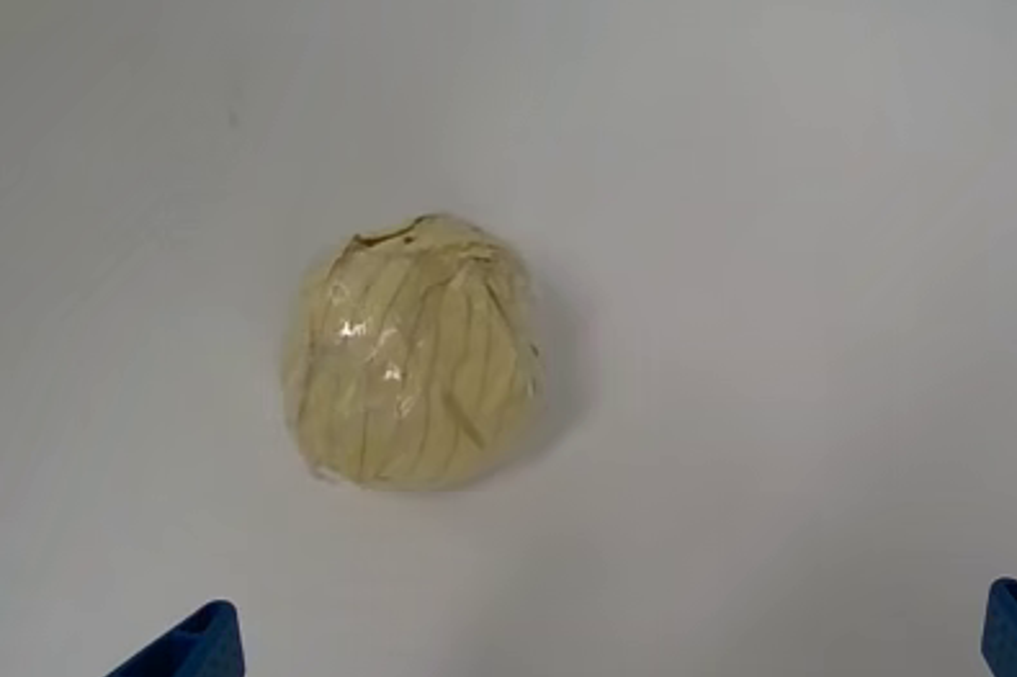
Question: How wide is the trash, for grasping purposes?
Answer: The width of the trash is 5.8 centimeters.

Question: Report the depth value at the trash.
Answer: The trash is at a depth of 21.9 centimeters.

